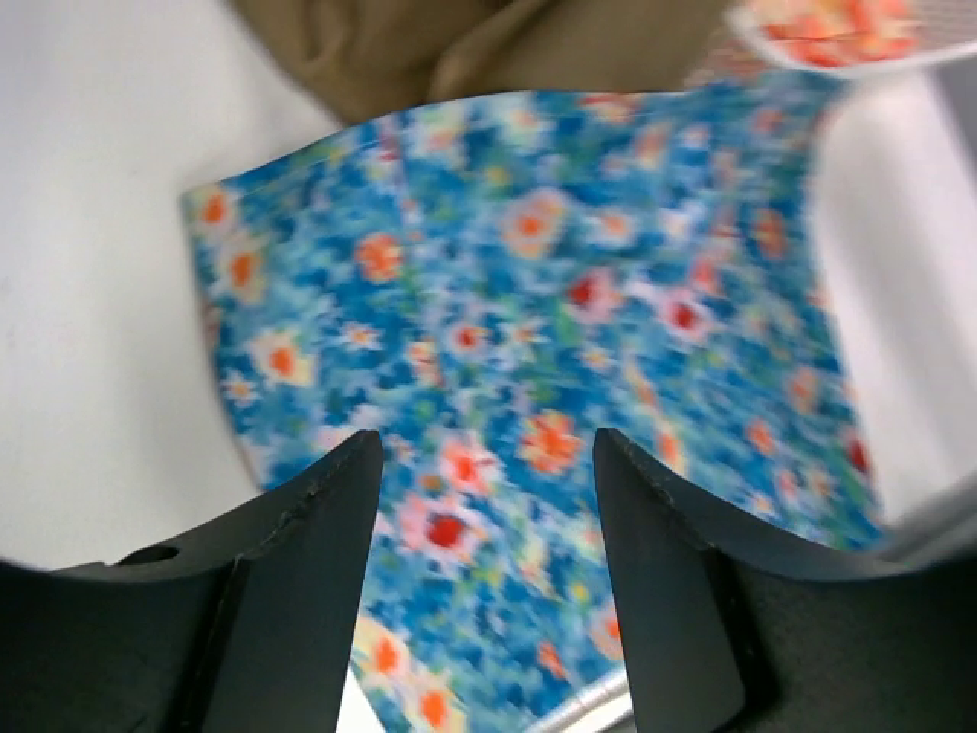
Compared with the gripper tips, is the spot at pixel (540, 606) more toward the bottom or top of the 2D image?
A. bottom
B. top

A

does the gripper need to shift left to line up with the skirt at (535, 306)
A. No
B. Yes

A

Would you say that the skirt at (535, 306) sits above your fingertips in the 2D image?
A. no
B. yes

B

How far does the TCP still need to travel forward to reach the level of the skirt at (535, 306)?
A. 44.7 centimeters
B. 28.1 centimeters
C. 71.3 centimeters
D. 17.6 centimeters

D

